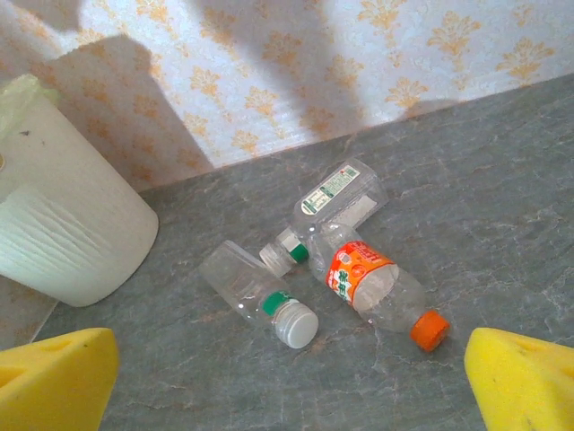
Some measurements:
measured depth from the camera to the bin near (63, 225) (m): 0.49
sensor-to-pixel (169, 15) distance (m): 0.49
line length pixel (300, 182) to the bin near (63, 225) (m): 0.35
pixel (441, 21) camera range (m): 0.42
